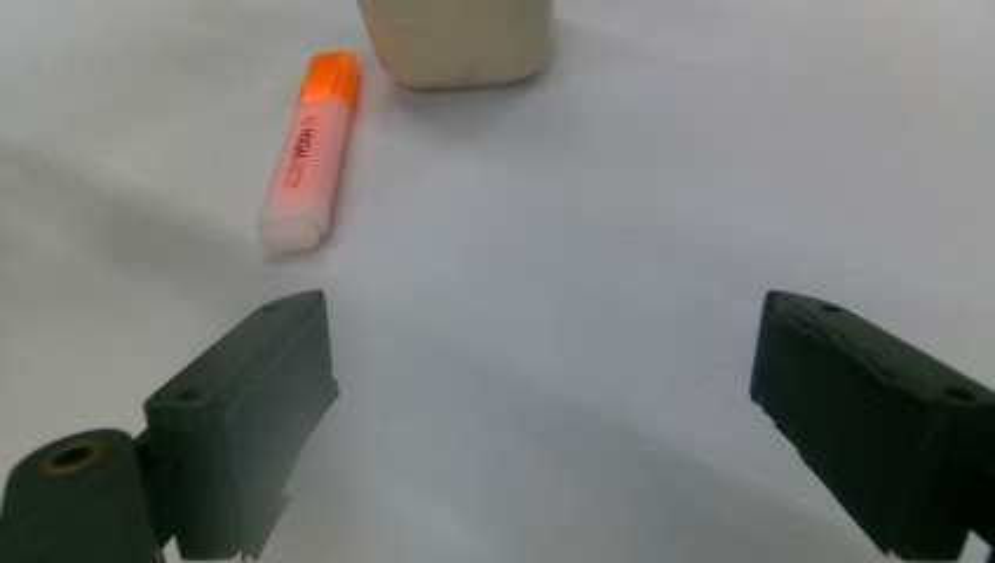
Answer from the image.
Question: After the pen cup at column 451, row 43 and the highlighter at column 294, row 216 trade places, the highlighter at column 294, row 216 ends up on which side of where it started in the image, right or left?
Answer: Right.

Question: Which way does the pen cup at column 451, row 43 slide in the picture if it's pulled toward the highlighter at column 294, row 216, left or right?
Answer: Left.

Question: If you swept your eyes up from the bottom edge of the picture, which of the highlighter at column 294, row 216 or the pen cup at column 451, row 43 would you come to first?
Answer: The highlighter.

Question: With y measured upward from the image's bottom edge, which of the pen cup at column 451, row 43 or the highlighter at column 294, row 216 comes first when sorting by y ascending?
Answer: The highlighter.

